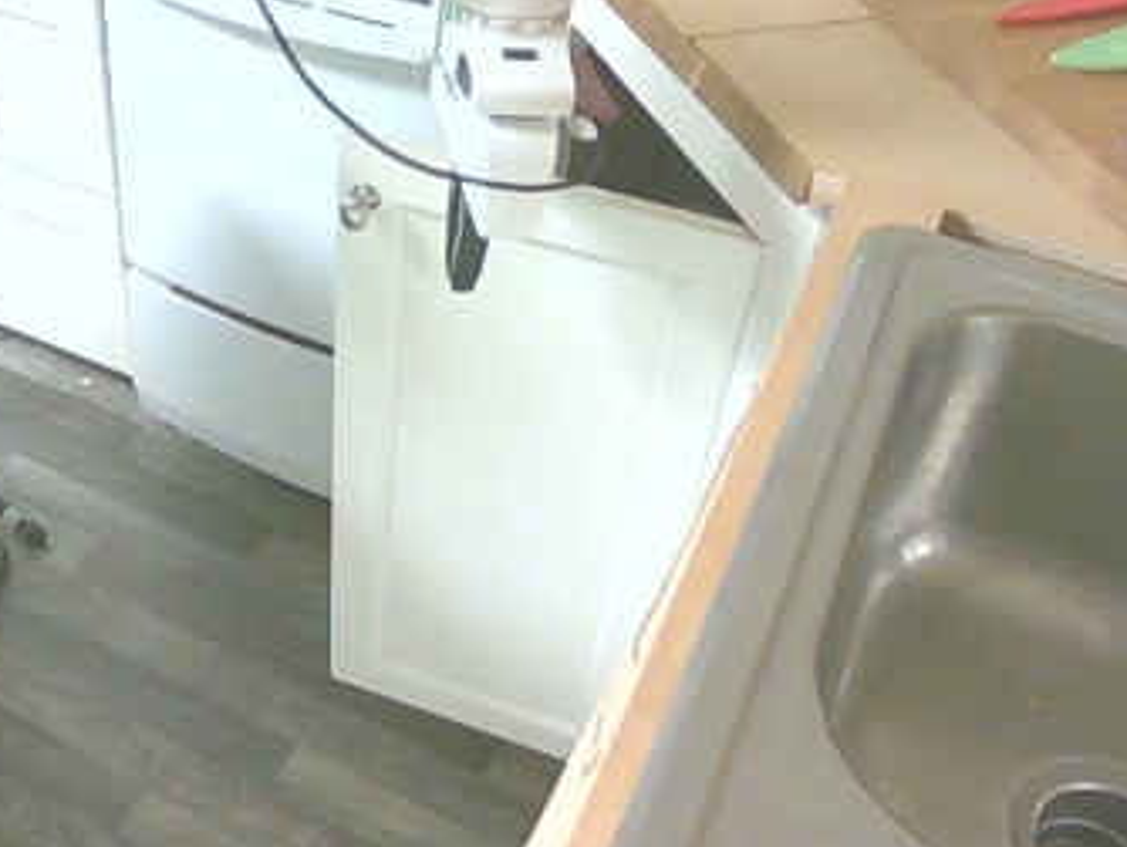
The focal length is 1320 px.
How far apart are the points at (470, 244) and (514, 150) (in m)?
0.14
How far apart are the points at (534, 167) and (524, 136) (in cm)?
2.0
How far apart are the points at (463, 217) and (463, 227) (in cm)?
0.9
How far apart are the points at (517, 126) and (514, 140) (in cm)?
0.8
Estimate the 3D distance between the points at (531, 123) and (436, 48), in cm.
8.8
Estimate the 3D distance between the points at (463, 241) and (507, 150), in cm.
13.9
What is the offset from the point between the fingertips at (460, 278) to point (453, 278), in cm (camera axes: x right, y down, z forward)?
-0.5, 0.0, -1.1
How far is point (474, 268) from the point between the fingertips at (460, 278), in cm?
2.0
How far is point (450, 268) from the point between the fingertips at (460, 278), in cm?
2.2
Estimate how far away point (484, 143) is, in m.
0.79
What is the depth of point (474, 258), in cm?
92.6
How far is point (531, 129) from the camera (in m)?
0.79
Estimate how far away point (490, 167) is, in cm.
78.9
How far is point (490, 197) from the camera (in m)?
0.80
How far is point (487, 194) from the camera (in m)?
0.80
